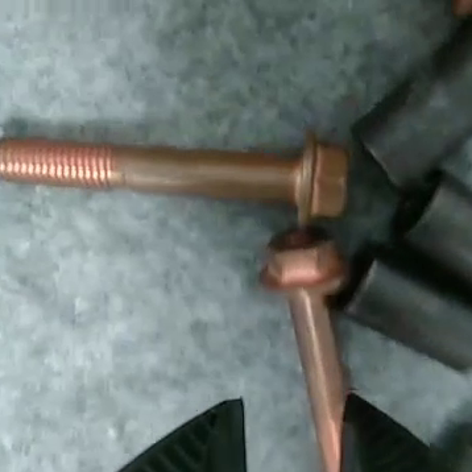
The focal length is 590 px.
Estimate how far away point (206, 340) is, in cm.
14.9
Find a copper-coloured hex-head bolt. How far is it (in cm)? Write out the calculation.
Position in the image: (310, 181)
Opposite edges: (31, 182), (346, 178)
Size in pixels = sqrt((346 - 31)^2 + (182 - 178)^2) = 315 px
True size: about 6.7 cm
Depth = focal length * true size / size in pixels = 590 * 6.7 / 315 = 12.5 cm
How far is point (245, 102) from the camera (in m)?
0.127
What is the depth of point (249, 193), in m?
0.125
